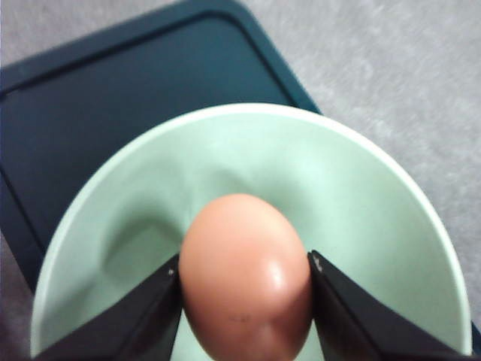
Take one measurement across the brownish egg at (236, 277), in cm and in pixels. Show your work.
Real size ≈ 4.0 cm
Opposite edges: (180, 277), (309, 277)
Size in pixels = 309 − 180 = 129 px
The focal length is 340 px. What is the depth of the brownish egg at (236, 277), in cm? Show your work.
Distance = focal length × real size / size in pixels = 340 × 4.0 / 129 = 10.5 cm
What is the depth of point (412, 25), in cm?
23.1
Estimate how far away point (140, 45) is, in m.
0.190
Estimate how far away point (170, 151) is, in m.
0.129
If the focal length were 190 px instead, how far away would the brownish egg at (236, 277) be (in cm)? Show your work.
Distance = focal length × real size / size in pixels = 190 × 4.0 / 129 = 5.9 cm
